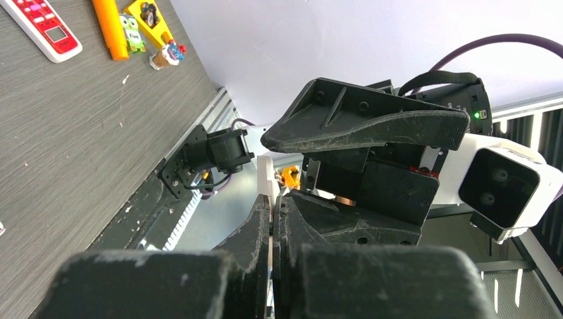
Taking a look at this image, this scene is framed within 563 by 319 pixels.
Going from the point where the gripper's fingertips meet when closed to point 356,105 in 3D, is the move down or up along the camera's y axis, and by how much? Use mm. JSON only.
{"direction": "up", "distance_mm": 55}

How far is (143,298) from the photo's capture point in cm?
3.0

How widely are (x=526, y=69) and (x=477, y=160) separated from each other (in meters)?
0.722

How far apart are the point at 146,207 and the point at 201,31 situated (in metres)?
0.508

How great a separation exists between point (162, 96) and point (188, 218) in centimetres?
25.7

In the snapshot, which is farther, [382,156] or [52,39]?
[52,39]

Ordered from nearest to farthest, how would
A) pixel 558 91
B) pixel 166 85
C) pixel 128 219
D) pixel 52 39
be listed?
pixel 52 39, pixel 128 219, pixel 166 85, pixel 558 91

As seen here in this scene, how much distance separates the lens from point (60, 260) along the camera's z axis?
0.352 m

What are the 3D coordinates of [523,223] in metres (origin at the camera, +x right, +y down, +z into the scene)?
(0.151, 0.039, 0.177)

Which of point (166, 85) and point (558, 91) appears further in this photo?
point (558, 91)

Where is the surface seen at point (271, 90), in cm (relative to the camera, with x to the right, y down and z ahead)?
(-3.0, -20.4, 84.3)

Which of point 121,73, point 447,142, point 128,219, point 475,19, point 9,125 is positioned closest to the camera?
point 447,142

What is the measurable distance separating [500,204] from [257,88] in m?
0.737

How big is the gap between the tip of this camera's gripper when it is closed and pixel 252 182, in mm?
759

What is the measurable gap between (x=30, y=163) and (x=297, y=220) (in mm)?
396

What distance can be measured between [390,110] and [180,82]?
58.9 cm

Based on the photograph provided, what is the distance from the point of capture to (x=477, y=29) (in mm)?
669

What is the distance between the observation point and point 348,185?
0.231 metres

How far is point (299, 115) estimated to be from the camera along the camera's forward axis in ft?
0.575

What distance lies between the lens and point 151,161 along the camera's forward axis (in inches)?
20.81

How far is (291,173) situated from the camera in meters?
0.745

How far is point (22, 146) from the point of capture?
34.0 centimetres

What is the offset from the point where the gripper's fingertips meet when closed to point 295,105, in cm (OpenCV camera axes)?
(1.2, -5.2, 2.7)

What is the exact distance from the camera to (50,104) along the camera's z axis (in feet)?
1.247

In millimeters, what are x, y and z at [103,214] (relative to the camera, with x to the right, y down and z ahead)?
(-261, 80, 418)

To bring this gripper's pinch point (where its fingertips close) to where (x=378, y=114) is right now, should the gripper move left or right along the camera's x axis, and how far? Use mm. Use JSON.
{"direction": "right", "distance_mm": 66}

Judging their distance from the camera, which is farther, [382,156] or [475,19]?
[475,19]
